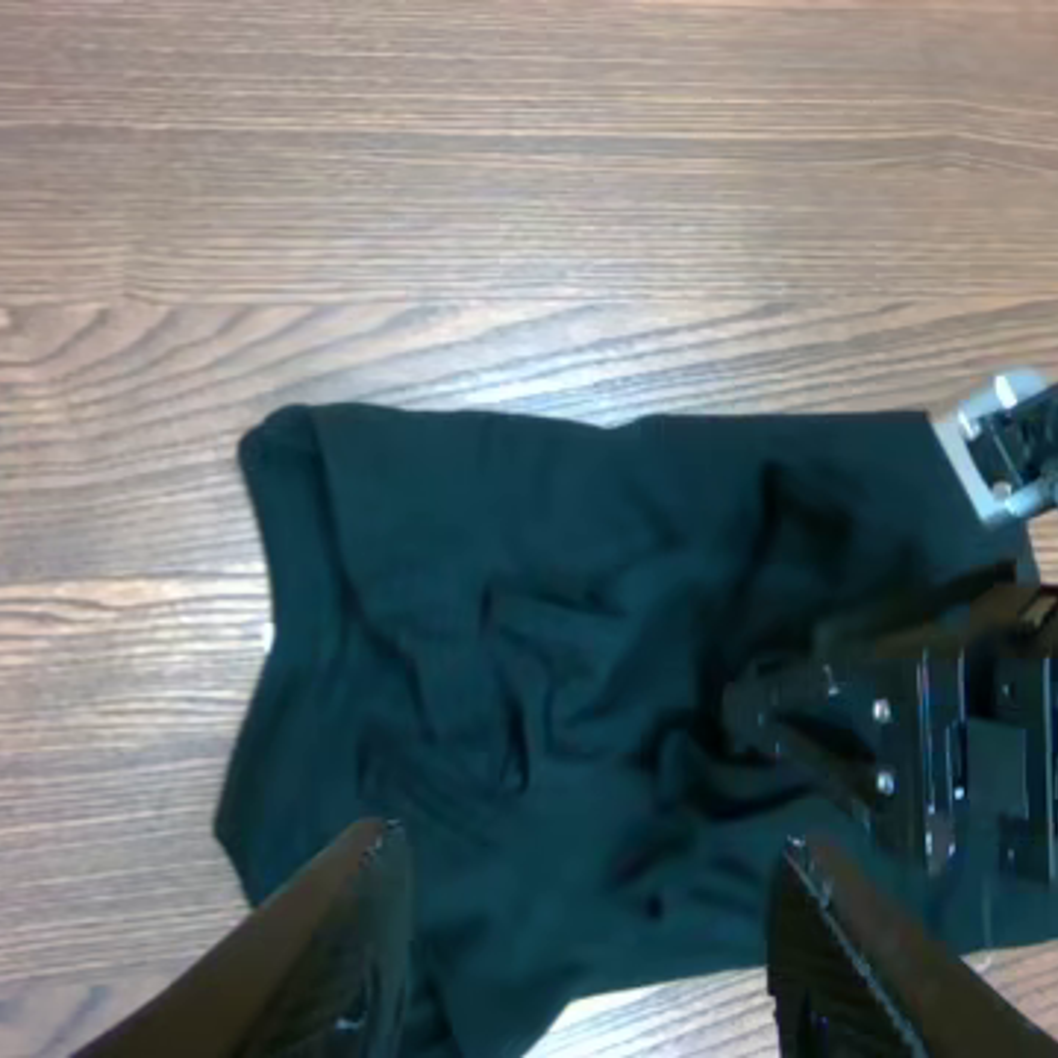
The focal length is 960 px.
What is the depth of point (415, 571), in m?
0.416
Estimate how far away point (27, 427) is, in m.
0.407
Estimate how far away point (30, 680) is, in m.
0.389
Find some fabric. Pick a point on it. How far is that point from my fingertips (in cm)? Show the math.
Where the fingertips would meet: at (587, 870), depth ≈ 9.5 cm
Fabric: at (539, 571), depth ≈ 43.2 cm
Ahead = object depth − fingertip depth = 43.2 − 9.5 = 33.7 cm
Right of the fingertips ≈ -2.5 cm
Down from the fingertips ≈ -1.6 cm
Total distance = √(ahead² + right² + down²) = √(33.7² + (-2.5)² + (-1.6)²) = 33.8 cm
